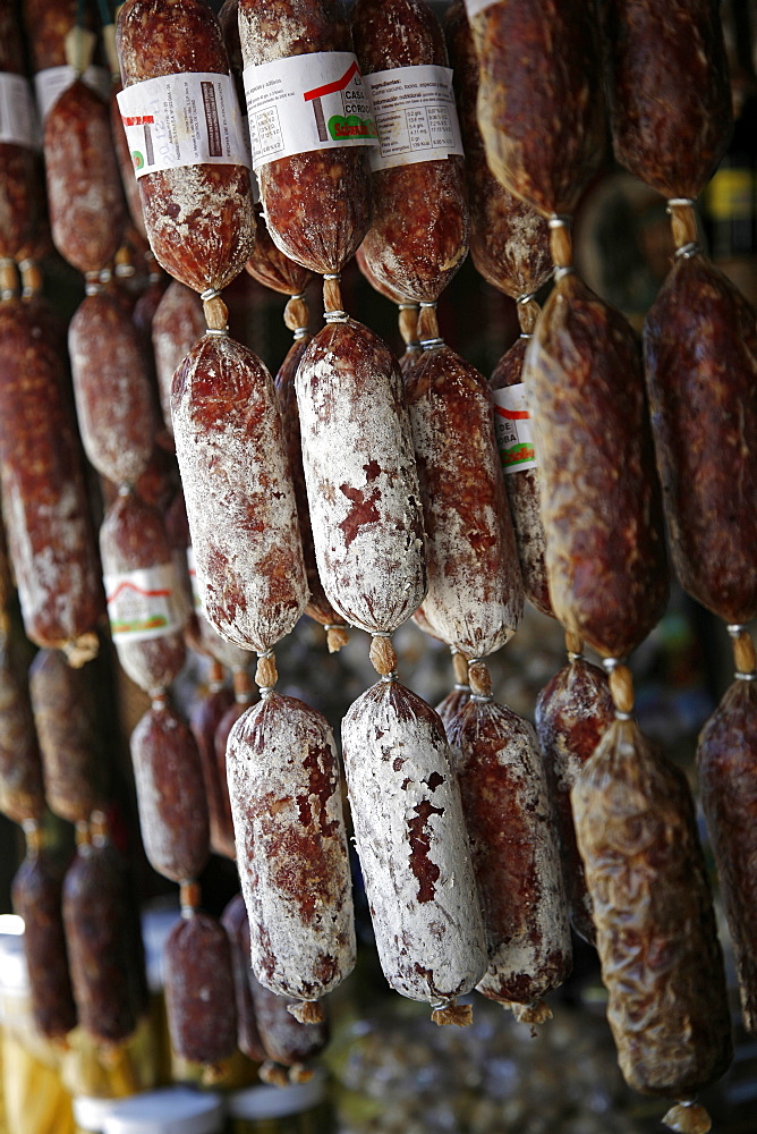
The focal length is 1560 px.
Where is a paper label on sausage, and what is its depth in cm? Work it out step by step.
Position in the image: (307, 106)
Endpoints: (248, 113), (370, 96)
Size in pixels = √((370 − 248)² + (113 − 96)²) = 123 px
Physical size ≈ 4.8 cm
Distance from the camera = focal length × physical size / size in pixels = 1560 × 4.8 / 123 = 60.9 cm
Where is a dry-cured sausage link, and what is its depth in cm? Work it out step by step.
Position in the image: (653, 920)
Endpoints: (619, 719), (690, 1127)
Size in pixels = √((690 − 619)² + (1127 − 719)²) = 414 px
Physical size ≈ 15.5 cm
Distance from the camera = focal length × physical size / size in pixels = 1560 × 15.5 / 414 = 58.4 cm
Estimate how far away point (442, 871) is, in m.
0.609
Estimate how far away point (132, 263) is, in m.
0.825
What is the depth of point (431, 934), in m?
0.606
